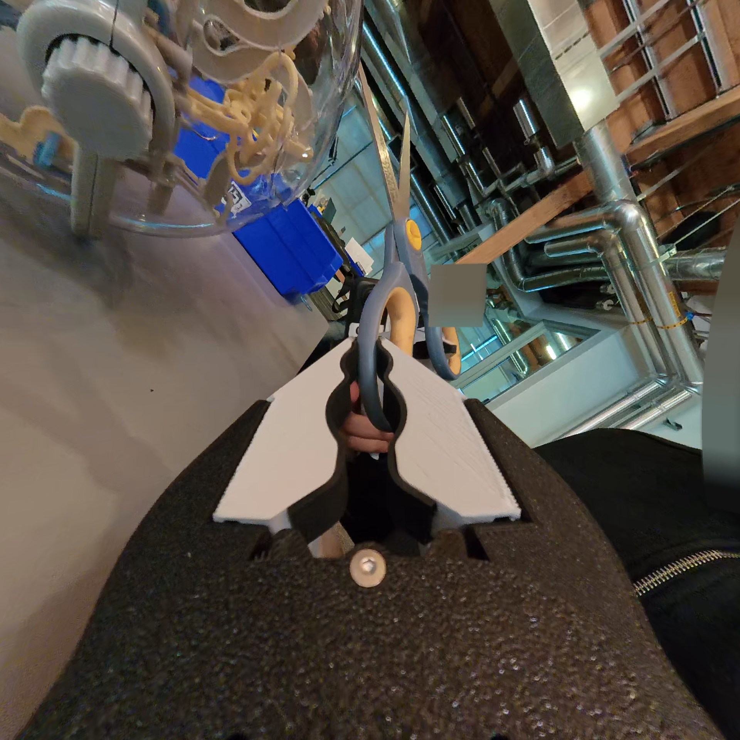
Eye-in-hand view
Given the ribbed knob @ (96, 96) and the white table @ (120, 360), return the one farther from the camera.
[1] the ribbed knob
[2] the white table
2
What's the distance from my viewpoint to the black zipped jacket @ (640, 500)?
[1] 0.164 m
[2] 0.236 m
2
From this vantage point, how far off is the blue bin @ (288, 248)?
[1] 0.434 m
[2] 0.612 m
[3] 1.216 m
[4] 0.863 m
1
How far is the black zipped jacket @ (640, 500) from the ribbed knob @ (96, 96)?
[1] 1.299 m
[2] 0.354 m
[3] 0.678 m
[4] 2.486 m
2
